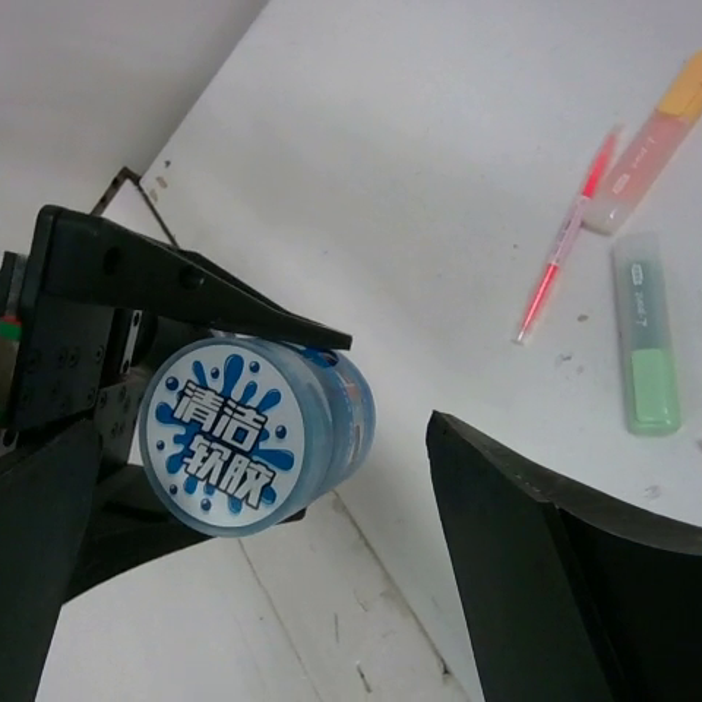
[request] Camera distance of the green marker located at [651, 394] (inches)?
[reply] 12.2
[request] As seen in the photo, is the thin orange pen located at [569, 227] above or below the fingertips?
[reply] above
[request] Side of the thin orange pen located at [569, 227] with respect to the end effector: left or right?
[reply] right
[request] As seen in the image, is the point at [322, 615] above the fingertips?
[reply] no
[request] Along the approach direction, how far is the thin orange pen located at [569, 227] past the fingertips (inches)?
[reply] 8.5
